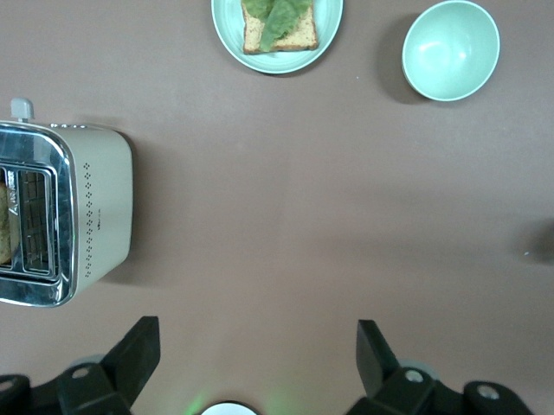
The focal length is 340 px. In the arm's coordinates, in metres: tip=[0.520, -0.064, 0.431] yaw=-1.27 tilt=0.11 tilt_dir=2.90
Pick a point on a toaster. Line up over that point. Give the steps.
Toaster: pixel (66, 173)
Where the gripper would land: (287, 202)
Gap right in the image: about -0.270 m
Gap up in the image: about 0.067 m
Image right, in the arm's axes = (cos(yaw), sin(yaw)) = (cos(-1.27), sin(-1.27)) = (0.296, -0.955)
Image up, in the arm's axes = (-sin(yaw), cos(yaw)) = (0.955, 0.296)
Move = gap right * image right + gap up * image up = -0.270 * (0.296, -0.955) + 0.067 * (0.955, 0.296) = (-0.016, 0.278) m
New position = tip + move = (0.520, -0.064) + (-0.016, 0.278) = (0.504, 0.214) m
Distance to move = sqrt((-0.016)^2 + 0.278^2) = 0.278 m
Lined up before moving (within 0.02 m)? 0.278 >= 0.02, so no
